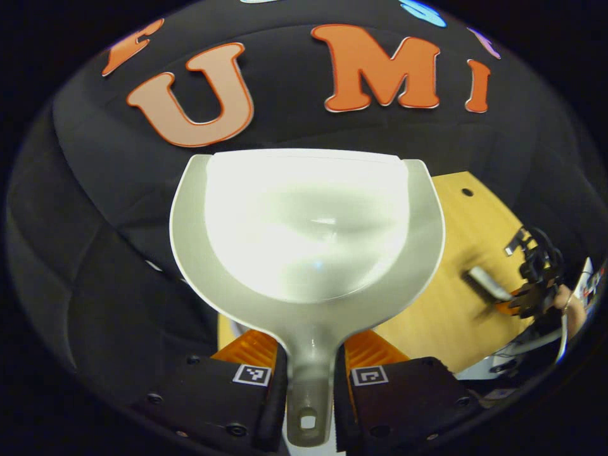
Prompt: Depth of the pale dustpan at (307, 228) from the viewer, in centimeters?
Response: 15.6 cm

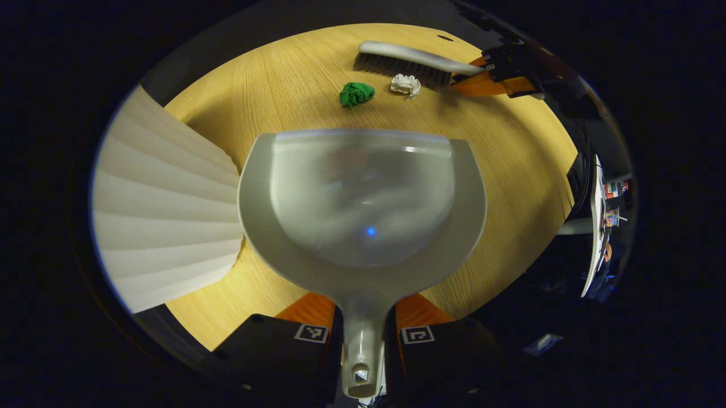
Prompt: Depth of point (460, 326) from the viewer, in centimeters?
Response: 6.1 cm

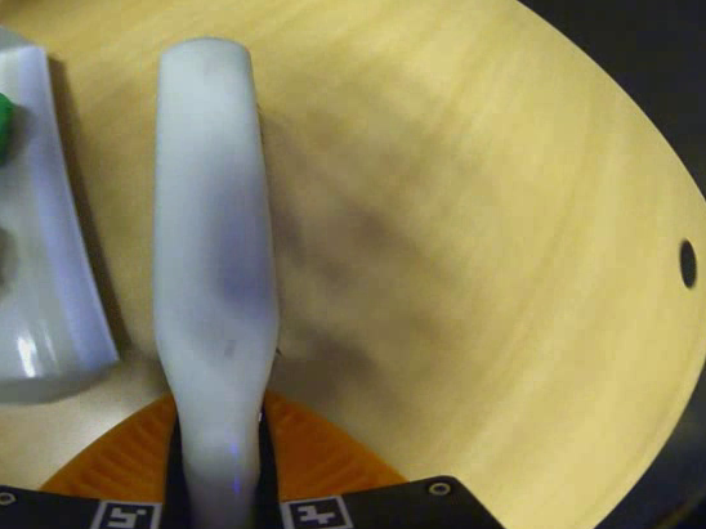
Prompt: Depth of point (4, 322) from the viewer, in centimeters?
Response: 14.6 cm

